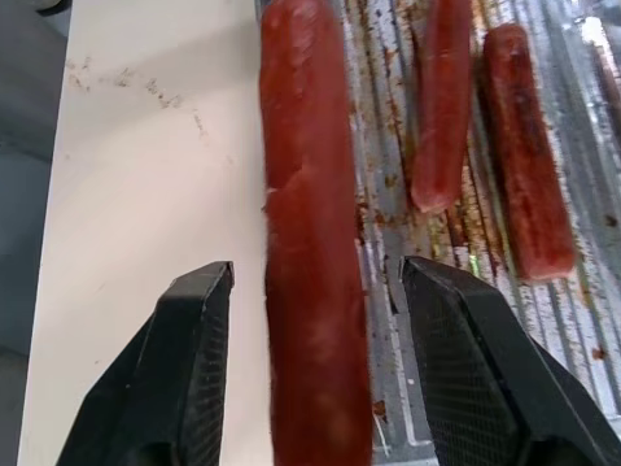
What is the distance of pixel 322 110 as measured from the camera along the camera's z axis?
9.9 centimetres

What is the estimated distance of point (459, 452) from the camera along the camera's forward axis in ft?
0.252

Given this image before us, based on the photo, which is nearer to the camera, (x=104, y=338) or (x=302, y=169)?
(x=302, y=169)

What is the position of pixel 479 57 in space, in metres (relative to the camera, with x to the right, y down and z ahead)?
(0.066, -0.069, 0.204)

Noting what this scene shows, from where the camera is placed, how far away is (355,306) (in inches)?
3.48

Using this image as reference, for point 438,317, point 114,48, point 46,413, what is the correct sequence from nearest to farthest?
point 438,317 → point 46,413 → point 114,48

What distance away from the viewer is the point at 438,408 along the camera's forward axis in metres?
0.089

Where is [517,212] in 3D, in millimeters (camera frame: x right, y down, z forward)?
(74, -7, 184)

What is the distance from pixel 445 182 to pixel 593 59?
91 millimetres

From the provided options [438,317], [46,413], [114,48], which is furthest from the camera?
[114,48]

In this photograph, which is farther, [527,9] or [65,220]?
[527,9]

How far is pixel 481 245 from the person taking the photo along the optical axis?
189 millimetres

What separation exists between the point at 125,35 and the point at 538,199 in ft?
0.532

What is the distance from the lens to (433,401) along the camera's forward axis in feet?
0.301

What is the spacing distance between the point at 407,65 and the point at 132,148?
0.357 feet

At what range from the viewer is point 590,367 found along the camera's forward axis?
183 mm

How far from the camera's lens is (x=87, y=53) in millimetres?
187

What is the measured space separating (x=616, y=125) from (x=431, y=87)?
0.076 meters

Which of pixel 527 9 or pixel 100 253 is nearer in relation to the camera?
pixel 100 253

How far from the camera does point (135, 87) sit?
0.186 metres

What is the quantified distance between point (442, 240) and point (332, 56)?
0.103 m

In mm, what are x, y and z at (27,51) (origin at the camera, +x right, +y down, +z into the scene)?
(-197, -126, 349)

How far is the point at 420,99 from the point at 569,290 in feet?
0.290
